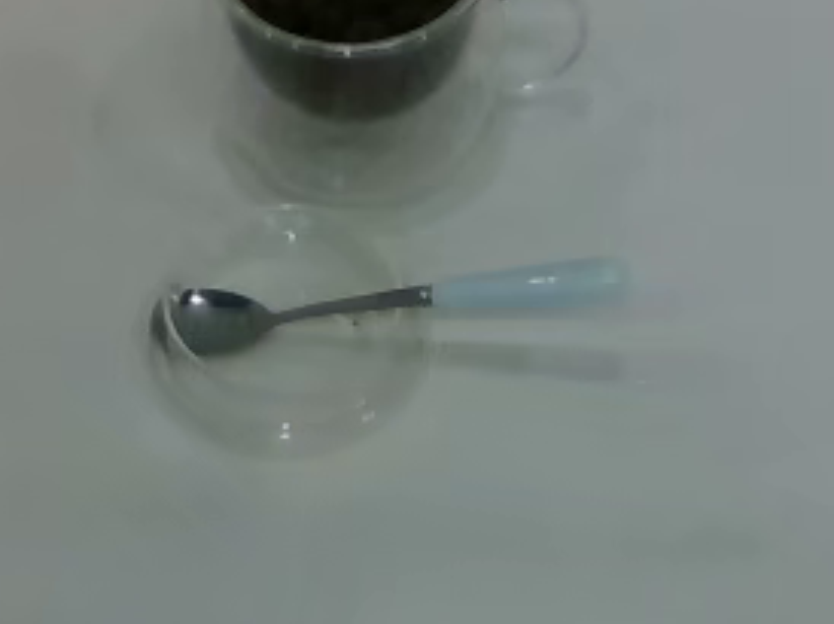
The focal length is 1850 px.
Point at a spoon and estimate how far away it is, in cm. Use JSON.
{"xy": [217, 321], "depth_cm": 58.2}
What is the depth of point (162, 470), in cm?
55.7
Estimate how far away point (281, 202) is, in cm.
61.2
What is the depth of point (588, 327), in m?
0.59
